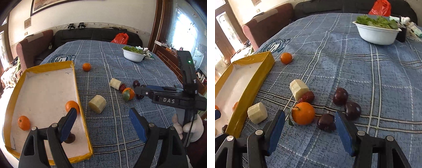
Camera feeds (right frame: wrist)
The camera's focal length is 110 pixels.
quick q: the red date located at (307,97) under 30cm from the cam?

Yes

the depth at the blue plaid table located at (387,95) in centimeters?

About 15.9cm.

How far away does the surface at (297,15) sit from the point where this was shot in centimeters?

138.8cm.

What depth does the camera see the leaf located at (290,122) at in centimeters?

Depth: 16.8cm.

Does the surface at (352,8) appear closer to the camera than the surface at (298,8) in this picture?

Yes

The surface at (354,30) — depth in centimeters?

Roughly 34.4cm.

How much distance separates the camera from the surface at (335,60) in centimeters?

I'd estimate 24.7cm.

